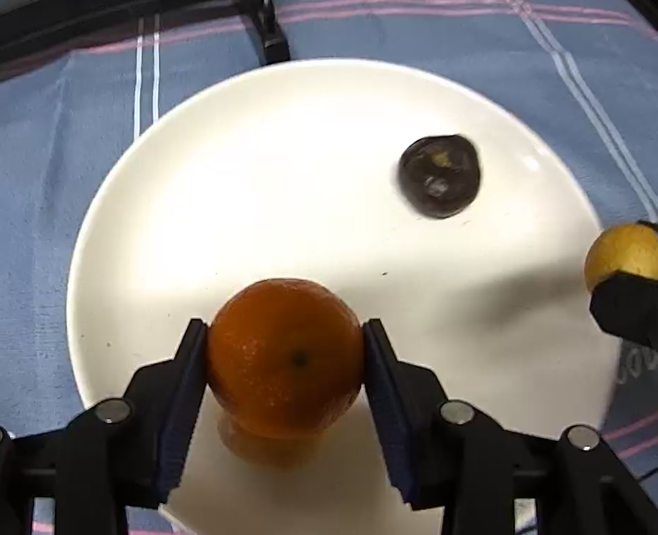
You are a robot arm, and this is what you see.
1. For my depth test, please say which of the spot at (203, 107) and the spot at (474, 461) is the farther object. Use a full sentence.
Comparing the spot at (474, 461) and the spot at (203, 107), the more distant object is the spot at (203, 107).
2. Of the spot at (474, 301) and the spot at (144, 351), which lies nearer to the camera? Use a full sentence.
Looking at the spot at (474, 301) and the spot at (144, 351), what sits nearer the lens is the spot at (144, 351).
3. hey which is further back, the spot at (390, 507) or the spot at (425, 162)
Use a full sentence.
Between the spot at (390, 507) and the spot at (425, 162), the greater distance from the camera belongs to the spot at (425, 162).
4. From where this photo was taken, how far away is the spot at (151, 215)? A rough figure will do. Use a full sentence.
The spot at (151, 215) appears at a camera distance of 20 cm.
